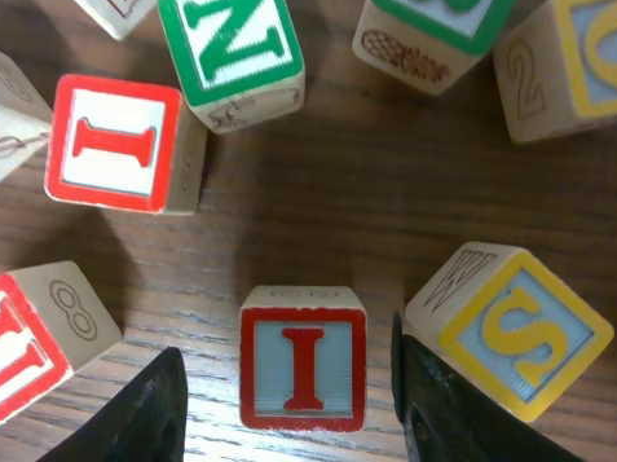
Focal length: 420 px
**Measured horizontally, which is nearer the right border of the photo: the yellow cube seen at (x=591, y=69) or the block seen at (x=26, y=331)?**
The yellow cube.

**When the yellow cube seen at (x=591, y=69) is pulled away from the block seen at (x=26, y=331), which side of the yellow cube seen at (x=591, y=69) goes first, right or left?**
Right.

